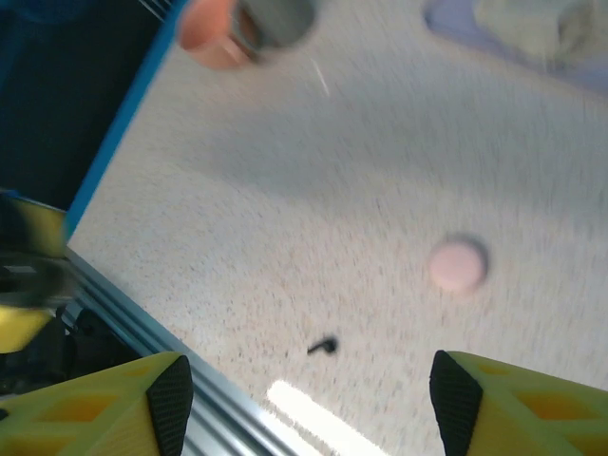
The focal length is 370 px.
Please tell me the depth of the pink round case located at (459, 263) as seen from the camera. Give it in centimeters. ~33.1 centimeters
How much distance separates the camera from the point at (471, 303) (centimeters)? ~33.4 centimeters
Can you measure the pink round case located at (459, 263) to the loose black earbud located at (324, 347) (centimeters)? ~15.7 centimeters
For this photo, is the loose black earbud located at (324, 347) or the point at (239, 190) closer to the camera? the loose black earbud located at (324, 347)
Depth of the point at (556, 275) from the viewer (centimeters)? ~30.9 centimeters
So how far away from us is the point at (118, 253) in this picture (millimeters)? ~595 millimeters
